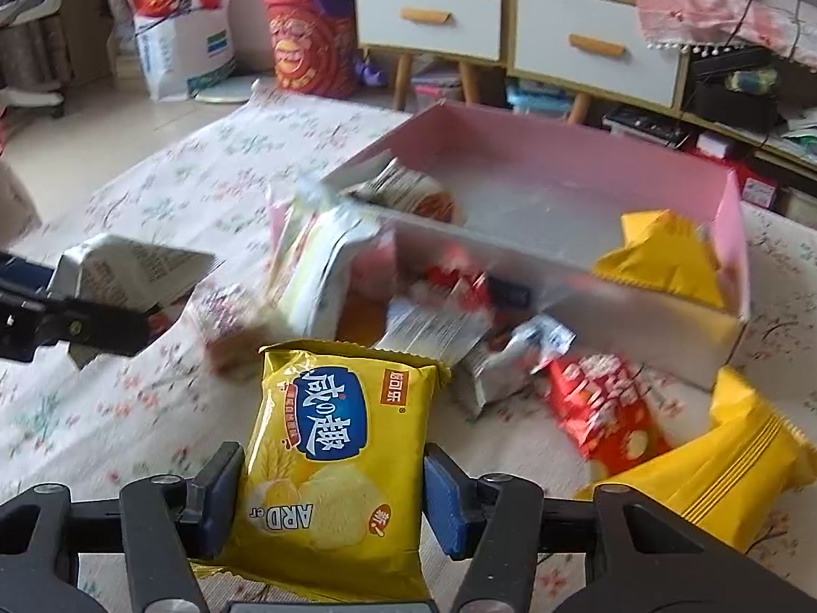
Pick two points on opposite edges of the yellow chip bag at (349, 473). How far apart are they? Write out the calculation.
Actual size: about 4.2 cm
Endpoints: (247, 455), (421, 487)
Apparent size = sqrt((421 - 247)^2 + (487 - 455)^2) = 177 px
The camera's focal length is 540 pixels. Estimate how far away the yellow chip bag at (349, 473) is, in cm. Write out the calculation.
Distance from the camera = focal length * actual size / apparent size = 540 * 4.2 / 177 = 12.8 cm
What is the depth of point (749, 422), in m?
0.160
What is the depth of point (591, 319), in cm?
24.7
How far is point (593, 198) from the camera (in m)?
0.372
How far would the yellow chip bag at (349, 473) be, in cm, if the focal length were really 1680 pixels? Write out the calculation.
Distance from the camera = focal length * actual size / apparent size = 1680 * 4.2 / 177 = 39.9 cm
